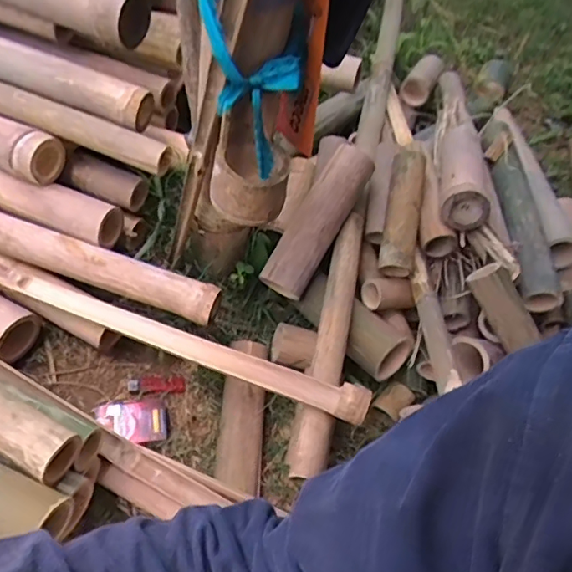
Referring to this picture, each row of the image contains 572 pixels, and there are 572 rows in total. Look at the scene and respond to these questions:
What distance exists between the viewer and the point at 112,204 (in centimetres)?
80.2

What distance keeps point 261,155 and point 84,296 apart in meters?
0.328

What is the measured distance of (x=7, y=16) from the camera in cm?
80.4

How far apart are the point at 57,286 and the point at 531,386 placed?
0.677 meters

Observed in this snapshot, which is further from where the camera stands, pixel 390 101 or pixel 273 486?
pixel 390 101

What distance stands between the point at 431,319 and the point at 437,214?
6.92 inches

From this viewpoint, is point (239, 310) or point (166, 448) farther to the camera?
point (239, 310)

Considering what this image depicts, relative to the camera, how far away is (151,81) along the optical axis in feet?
2.818

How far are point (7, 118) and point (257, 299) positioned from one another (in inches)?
18.58

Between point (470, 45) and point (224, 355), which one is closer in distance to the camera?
point (224, 355)

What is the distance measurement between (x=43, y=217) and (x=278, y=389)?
426mm

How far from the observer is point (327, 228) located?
0.830m

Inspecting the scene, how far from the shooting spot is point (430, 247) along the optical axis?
2.765ft

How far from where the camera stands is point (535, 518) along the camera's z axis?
18.8 centimetres

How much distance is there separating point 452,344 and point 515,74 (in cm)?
122.0

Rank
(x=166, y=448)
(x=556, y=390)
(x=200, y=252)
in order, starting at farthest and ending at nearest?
1. (x=200, y=252)
2. (x=166, y=448)
3. (x=556, y=390)

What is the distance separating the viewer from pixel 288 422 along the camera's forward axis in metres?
0.829

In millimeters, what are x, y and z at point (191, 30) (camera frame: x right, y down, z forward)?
(-107, -287, 592)

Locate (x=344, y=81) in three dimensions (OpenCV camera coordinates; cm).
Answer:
(11.0, -38.7, 99.6)

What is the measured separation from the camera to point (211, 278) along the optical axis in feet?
2.727

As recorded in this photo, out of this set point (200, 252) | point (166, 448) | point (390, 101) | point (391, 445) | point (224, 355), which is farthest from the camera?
point (390, 101)

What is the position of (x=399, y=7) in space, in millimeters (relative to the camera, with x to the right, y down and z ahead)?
(350, -861, 1627)

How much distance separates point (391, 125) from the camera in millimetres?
1149
